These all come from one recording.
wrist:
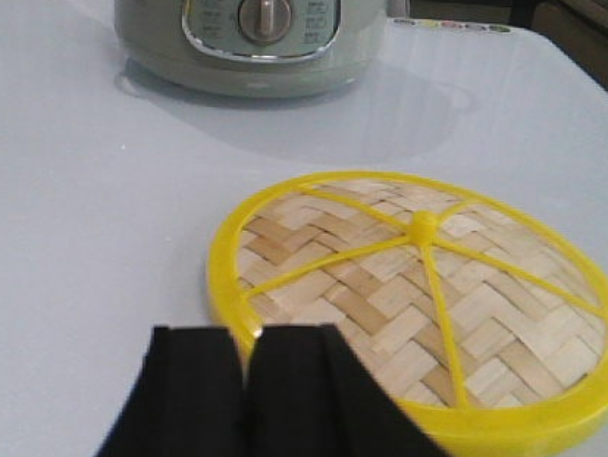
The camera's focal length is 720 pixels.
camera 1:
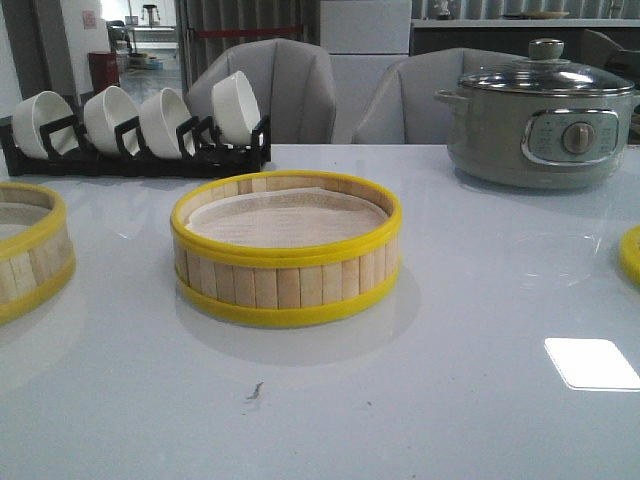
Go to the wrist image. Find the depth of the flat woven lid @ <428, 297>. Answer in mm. 359
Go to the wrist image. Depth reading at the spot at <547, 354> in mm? 351
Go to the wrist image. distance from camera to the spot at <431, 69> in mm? 736
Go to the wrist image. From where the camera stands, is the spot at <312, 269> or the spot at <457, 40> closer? spot at <312, 269>
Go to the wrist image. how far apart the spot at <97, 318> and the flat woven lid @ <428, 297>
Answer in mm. 165
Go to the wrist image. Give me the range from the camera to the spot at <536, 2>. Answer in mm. 1765
